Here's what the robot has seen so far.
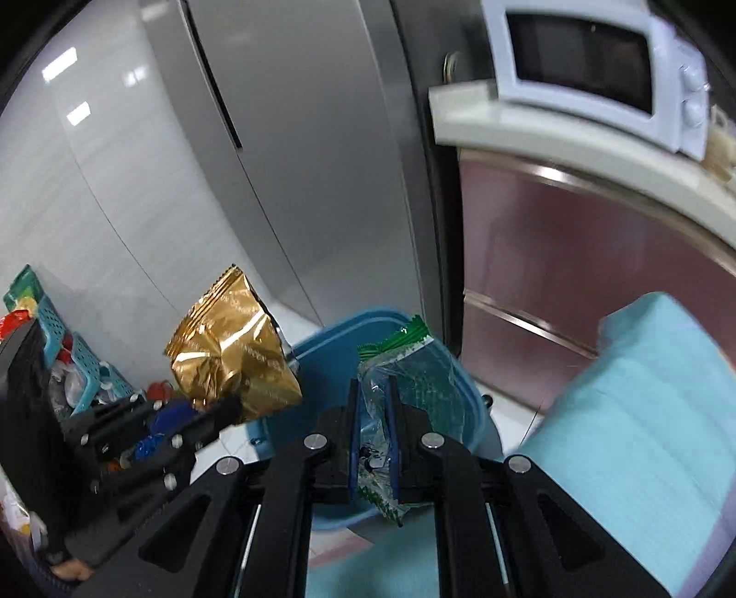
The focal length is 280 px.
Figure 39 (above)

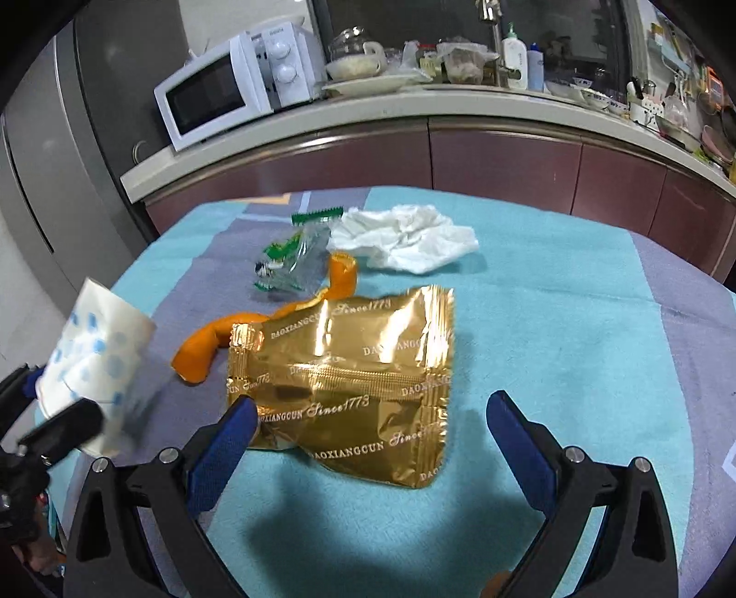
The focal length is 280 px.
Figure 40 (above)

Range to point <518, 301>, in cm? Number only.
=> 15.4
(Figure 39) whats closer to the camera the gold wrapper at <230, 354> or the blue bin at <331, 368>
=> gold wrapper
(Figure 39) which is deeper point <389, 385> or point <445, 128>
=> point <445, 128>
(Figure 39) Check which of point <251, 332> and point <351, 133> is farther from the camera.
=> point <351, 133>
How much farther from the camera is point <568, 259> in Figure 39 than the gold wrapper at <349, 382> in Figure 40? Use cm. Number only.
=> 25.3
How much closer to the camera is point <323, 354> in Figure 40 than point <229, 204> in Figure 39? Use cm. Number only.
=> 76.1
